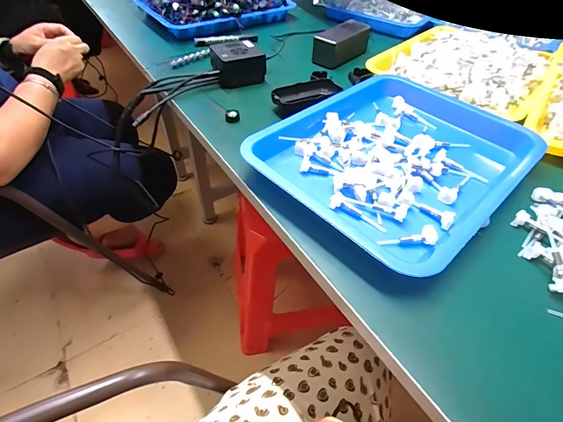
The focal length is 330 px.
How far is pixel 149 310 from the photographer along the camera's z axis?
3.643 ft

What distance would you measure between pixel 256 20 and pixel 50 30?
469 mm

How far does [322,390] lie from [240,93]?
47.4 centimetres

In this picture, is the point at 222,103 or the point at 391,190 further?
the point at 222,103

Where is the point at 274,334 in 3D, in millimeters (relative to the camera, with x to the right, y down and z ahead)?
(-20, 346, 934)

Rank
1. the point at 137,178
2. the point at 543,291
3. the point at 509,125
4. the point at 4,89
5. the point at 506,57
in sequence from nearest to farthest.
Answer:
the point at 543,291, the point at 509,125, the point at 506,57, the point at 4,89, the point at 137,178

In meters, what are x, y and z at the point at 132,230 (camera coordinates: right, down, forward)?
(-0.493, 0.065, 1.104)

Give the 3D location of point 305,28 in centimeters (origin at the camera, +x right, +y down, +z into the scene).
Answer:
(5.7, -44.4, 80.8)

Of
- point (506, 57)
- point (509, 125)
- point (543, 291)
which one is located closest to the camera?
point (543, 291)

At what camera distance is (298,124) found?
461 millimetres

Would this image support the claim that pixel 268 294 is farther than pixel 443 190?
Yes

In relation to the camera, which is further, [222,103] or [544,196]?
[222,103]

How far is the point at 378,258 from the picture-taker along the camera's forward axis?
11.59 inches

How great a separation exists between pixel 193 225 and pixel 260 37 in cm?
81.4

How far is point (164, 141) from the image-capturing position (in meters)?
1.37

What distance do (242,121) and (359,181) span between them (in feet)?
0.71

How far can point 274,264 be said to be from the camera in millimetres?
731

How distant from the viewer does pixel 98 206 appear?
790 mm

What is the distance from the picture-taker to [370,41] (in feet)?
2.35

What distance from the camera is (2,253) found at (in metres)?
0.77

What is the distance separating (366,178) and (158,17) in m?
0.62

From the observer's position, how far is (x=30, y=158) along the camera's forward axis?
0.66m

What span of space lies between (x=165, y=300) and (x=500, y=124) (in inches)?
41.47
